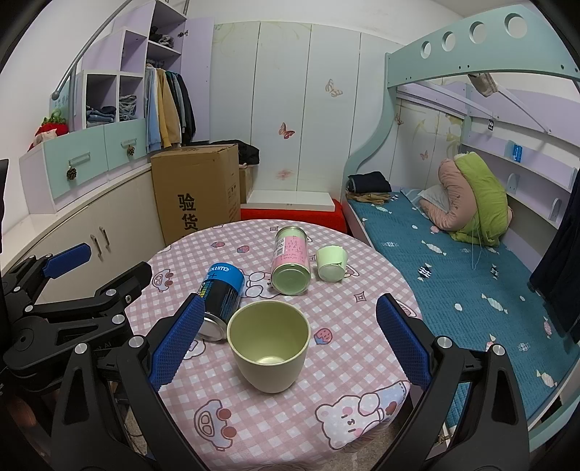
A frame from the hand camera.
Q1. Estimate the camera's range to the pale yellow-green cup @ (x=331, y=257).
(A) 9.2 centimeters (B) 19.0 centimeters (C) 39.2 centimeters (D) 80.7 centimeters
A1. C

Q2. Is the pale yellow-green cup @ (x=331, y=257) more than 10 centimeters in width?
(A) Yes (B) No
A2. B

